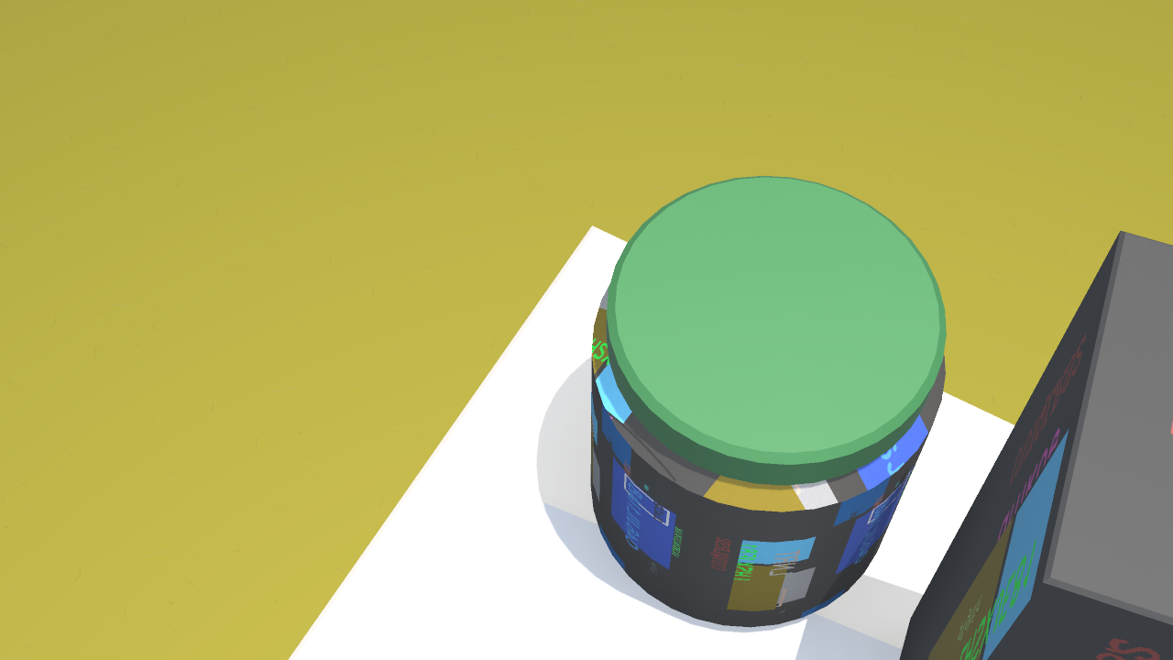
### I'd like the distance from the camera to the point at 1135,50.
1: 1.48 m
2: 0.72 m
1: 1.48 m

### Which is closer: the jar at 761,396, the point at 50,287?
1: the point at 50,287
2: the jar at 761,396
2: the jar at 761,396

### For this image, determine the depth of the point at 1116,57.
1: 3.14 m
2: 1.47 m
2: 1.47 m

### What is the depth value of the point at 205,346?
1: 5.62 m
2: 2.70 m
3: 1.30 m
3: 1.30 m

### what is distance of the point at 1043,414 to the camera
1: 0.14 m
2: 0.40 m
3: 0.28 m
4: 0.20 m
3: 0.28 m

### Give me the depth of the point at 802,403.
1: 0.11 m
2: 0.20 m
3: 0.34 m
3: 0.34 m

